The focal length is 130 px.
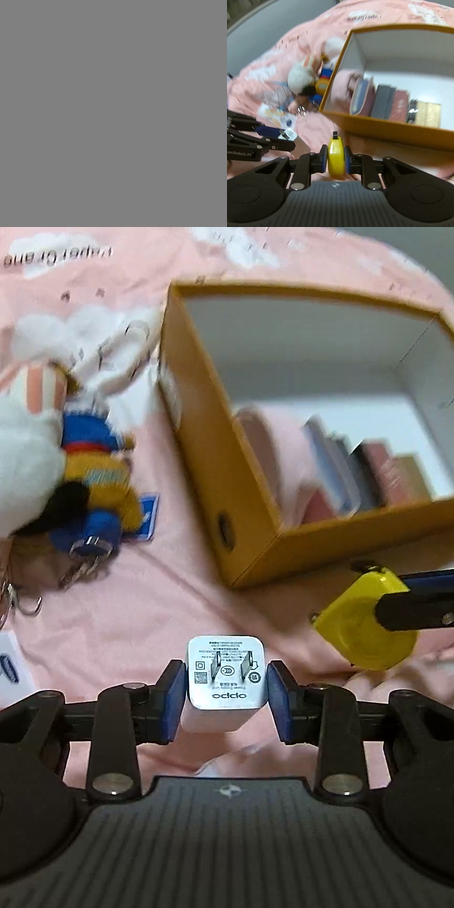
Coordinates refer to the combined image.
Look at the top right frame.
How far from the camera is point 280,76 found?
351mm

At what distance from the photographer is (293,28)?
0.727 m

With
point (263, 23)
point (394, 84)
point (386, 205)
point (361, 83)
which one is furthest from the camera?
point (263, 23)

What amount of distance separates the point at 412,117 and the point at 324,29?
1.424ft

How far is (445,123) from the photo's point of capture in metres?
0.197

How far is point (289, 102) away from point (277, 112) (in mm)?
52

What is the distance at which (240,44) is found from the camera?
962 millimetres

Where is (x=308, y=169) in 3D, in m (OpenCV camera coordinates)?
(-0.020, 0.034, 0.073)

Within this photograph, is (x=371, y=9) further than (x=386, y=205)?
Yes

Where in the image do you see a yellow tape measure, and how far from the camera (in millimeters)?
[336,158], 132 millimeters

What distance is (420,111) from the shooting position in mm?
178

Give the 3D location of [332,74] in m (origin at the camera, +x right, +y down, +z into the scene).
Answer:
(-0.013, -0.067, 0.222)

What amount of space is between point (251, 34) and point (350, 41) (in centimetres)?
145.6

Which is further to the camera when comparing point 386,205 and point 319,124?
point 319,124

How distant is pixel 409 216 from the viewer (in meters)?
0.032

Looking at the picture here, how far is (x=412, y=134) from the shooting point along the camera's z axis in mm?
159

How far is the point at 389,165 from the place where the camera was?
0.250 feet

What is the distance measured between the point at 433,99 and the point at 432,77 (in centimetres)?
6.1
